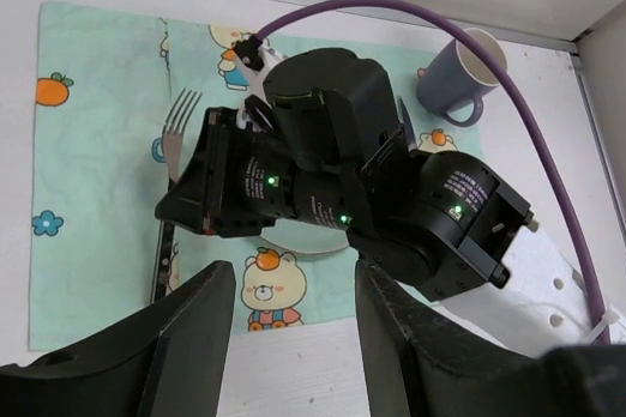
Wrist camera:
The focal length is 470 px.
Query: Along the gripper's pointing direction, how far is the fingertip plane from the plate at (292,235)? Answer in inches. Leave out the unit.
Result: 9.0
Query: Would a 29 inches advance of the TCP along its approach vector fall short of the fork? True or false?
Result: false
Query: Is the fork leftward or rightward of the gripper?
Result: left
Query: Teleop check — nudging the hand 11 inches forward, would it still be short of the placemat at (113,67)? True or false?
Result: true
